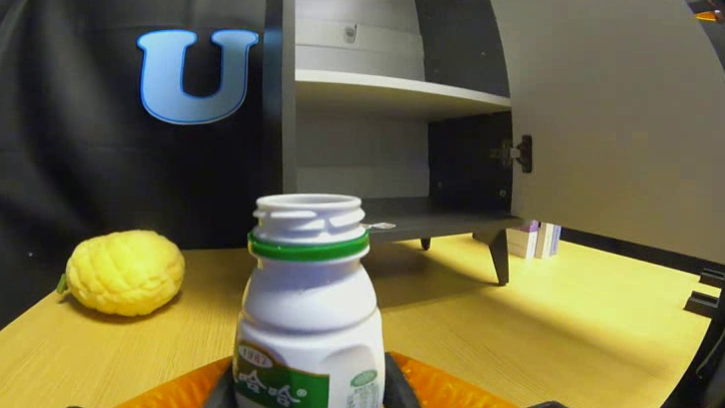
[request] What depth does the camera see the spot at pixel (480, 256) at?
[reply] 67.5 centimetres
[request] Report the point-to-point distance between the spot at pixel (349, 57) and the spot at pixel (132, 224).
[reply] 66.5 centimetres
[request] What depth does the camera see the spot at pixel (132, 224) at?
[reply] 62.0 centimetres
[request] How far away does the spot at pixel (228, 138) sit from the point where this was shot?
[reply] 69.4 centimetres
